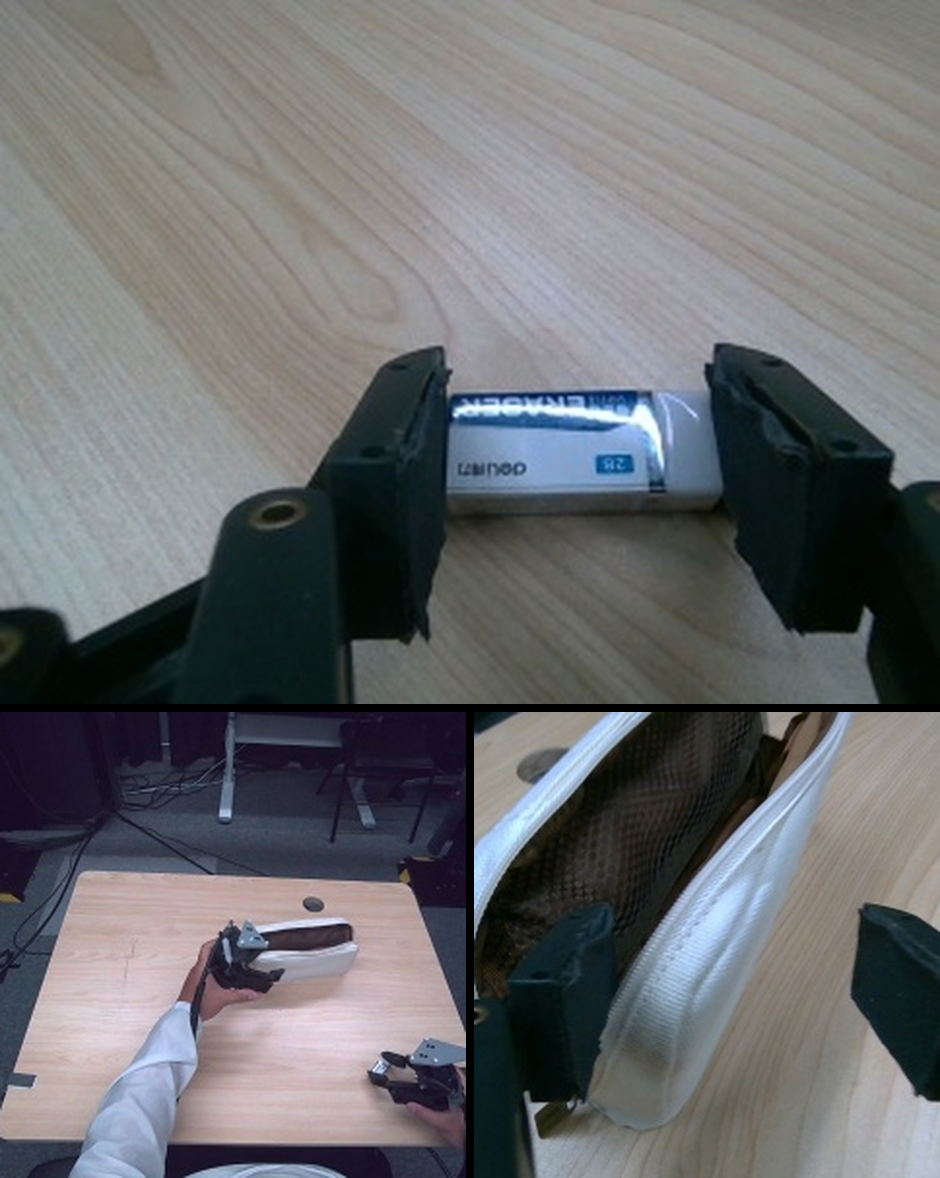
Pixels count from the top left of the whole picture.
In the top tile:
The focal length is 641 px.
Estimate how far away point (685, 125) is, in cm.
15.6
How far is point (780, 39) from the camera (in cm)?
17.4
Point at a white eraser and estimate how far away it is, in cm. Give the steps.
Pixel: (568, 452)
Endpoints: (581, 389), (584, 511)
Size in the image = sqrt((584 - 581)^2 + (511 - 389)^2) = 122 px
Actual size: about 1.6 cm
Distance from the camera = focal length * actual size / size in the image = 641 * 1.6 / 122 = 8.4 cm
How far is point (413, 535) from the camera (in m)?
0.067
